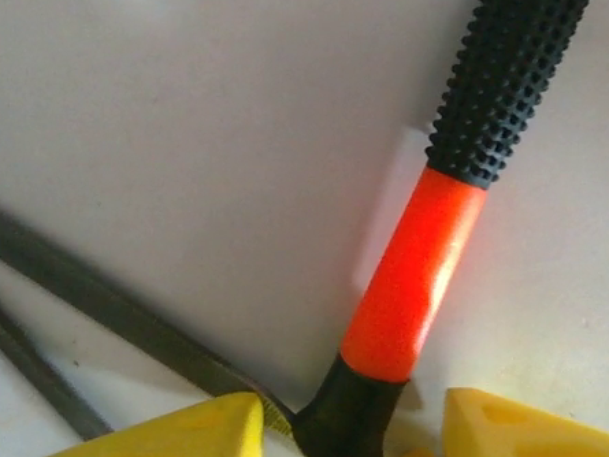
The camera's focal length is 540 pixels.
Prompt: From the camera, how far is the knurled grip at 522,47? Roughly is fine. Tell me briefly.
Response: Looking through the camera, the knurled grip at 522,47 is about 3 inches away.

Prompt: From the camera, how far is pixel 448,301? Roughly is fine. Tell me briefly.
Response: Looking through the camera, pixel 448,301 is about 3 inches away.

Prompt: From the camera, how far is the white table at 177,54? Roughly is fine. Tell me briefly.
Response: Looking through the camera, the white table at 177,54 is about 3 inches away.

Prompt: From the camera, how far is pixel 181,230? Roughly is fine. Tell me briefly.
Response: Looking through the camera, pixel 181,230 is about 3 inches away.

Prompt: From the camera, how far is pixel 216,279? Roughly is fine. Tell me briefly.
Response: Looking through the camera, pixel 216,279 is about 4 inches away.

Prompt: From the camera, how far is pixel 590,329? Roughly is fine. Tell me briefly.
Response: Looking through the camera, pixel 590,329 is about 3 inches away.

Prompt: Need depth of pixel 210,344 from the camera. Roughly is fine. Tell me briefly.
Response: Looking through the camera, pixel 210,344 is about 4 inches away.

